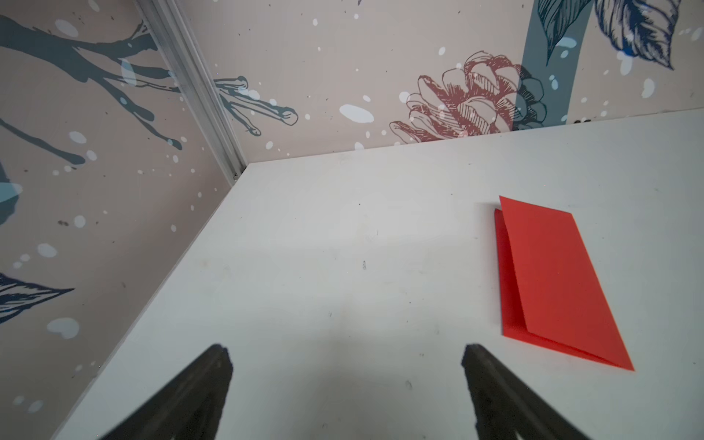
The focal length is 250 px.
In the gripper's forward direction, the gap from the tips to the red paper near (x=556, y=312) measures 2.8 inches.
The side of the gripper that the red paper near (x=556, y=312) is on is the right.
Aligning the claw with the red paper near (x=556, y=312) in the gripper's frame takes 6.1 inches right and 2.2 inches down.
